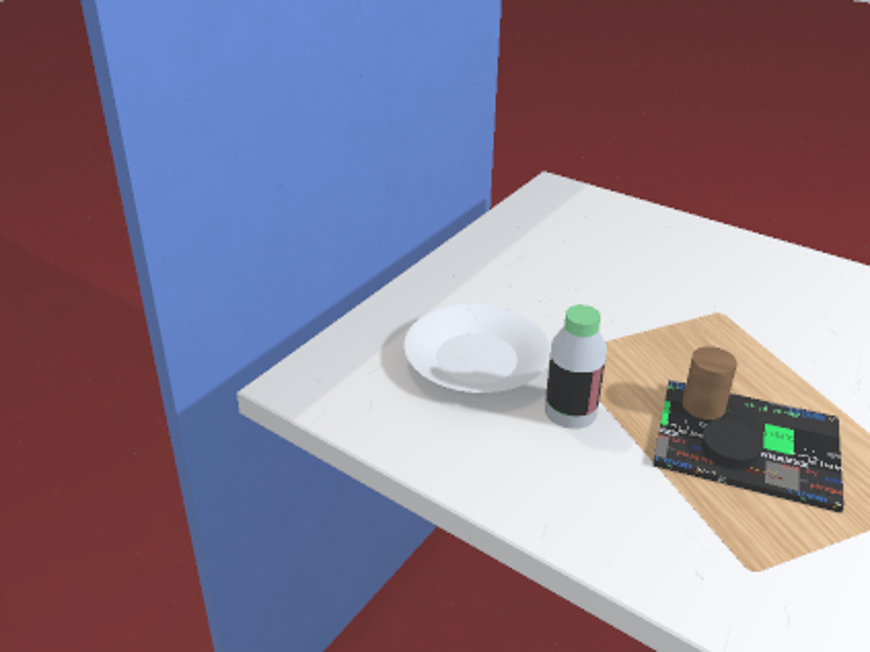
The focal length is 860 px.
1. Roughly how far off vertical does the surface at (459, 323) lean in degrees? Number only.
63
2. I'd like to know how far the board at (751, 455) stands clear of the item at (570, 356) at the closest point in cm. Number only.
5.6
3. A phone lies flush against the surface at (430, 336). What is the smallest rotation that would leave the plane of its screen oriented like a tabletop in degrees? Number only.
28
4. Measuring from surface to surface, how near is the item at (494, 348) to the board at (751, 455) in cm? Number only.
11.2
